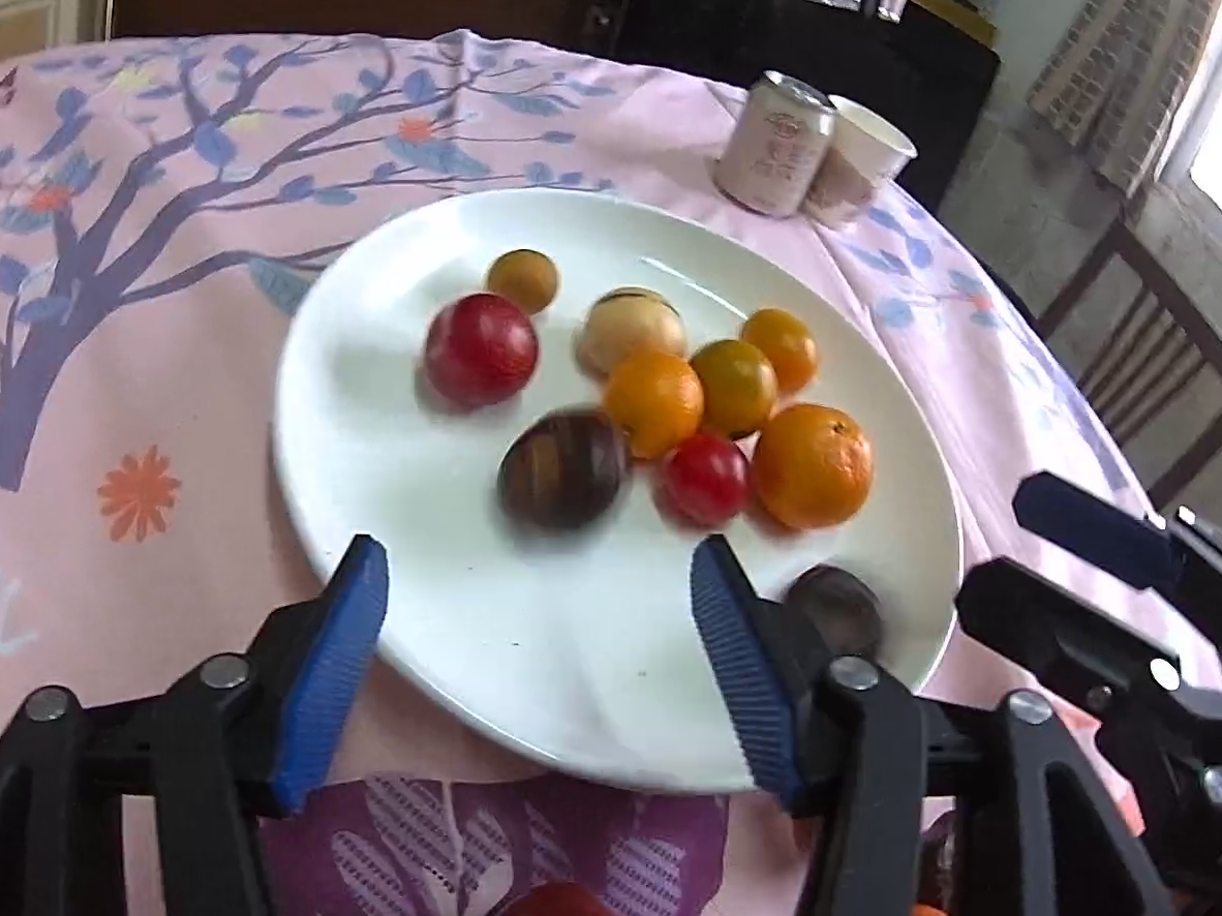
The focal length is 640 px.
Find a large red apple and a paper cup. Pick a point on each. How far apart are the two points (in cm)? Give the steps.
Large red apple: pixel (481, 342), depth ≈ 20.3 cm
Paper cup: pixel (865, 156), depth ≈ 38.0 cm
Offset in the image plane ≈ 28.8 cm
Depth offset = 38.0 − 20.3 = 17.7 cm
Distance = √(offset in the image plane² + depth offset²) = √(28.8² + 17.7²) = 33.8 cm
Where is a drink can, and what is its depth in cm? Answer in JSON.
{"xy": [767, 165], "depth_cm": 38.9}
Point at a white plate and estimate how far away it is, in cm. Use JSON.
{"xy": [567, 650], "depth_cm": 17.2}
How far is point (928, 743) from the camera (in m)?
0.063
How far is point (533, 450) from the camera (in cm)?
18.0
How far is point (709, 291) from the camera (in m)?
0.299
